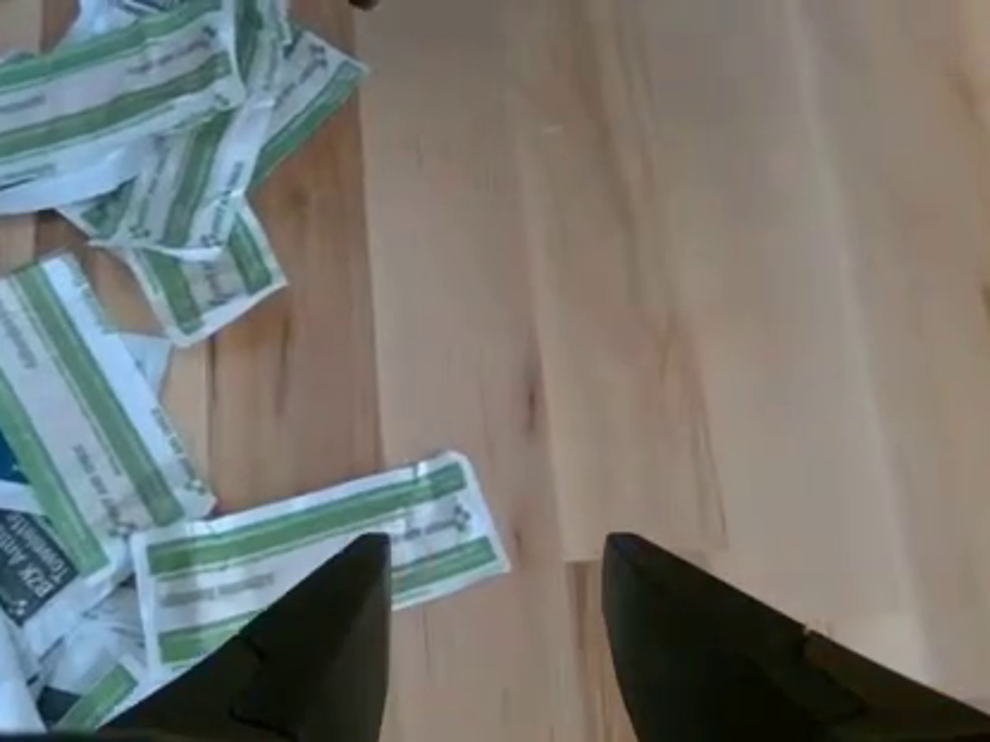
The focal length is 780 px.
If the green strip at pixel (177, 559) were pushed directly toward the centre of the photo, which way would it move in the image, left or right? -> Right.
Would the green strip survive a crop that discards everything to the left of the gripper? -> No.
